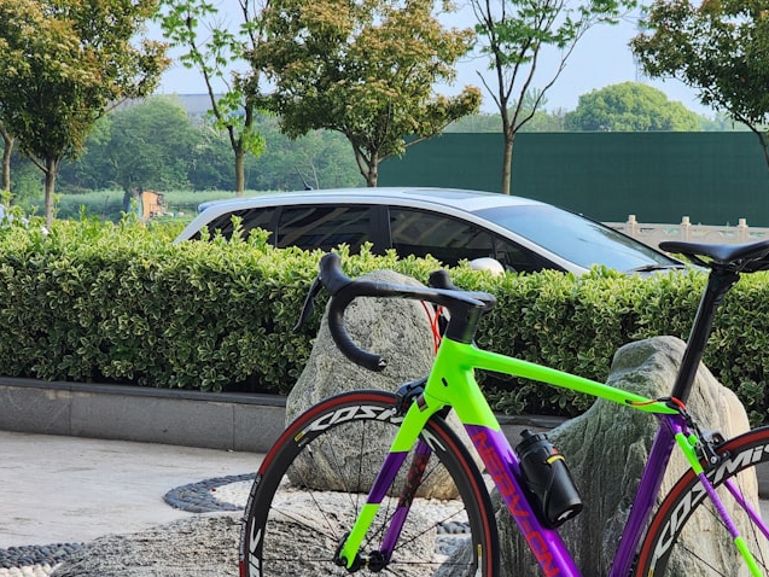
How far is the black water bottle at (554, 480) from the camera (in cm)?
342.8
